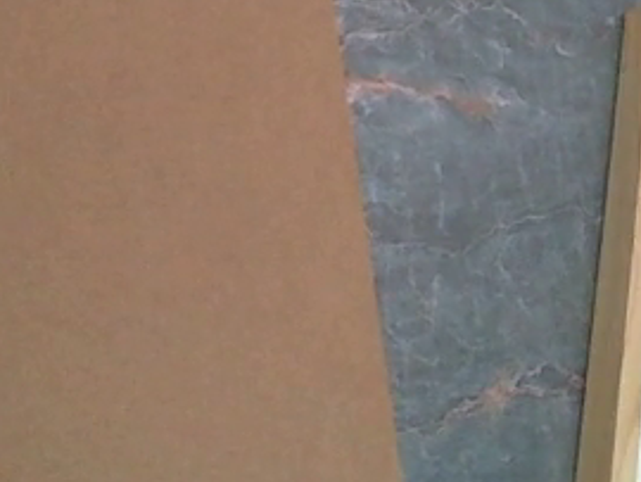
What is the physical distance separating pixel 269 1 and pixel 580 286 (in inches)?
6.64

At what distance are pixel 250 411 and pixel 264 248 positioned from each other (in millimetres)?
45

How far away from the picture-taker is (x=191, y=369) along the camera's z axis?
0.814 feet

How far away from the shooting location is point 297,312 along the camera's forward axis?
10.74 inches

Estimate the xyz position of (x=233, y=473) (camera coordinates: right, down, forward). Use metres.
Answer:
(-0.023, 0.060, 0.254)

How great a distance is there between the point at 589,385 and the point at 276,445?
14.6 cm

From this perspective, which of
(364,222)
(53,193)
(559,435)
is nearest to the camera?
(53,193)

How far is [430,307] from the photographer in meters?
0.309

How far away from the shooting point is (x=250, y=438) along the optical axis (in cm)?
25.8

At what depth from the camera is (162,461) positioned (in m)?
0.240

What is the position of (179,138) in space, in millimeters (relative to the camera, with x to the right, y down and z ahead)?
(-39, -28, 252)

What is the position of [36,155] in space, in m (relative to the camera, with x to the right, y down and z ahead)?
(-0.069, -0.021, 0.224)

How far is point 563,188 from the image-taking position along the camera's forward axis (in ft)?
1.196

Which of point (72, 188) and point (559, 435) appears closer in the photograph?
point (72, 188)

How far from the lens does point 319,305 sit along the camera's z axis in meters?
0.278

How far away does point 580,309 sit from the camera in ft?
1.189

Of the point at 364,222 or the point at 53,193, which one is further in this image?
the point at 364,222

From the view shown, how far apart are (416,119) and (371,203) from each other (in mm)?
37

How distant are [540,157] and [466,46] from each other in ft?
0.174

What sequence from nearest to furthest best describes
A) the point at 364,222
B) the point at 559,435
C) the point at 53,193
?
the point at 53,193
the point at 364,222
the point at 559,435

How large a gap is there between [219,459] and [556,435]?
5.69 inches

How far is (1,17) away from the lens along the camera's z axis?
0.220 meters
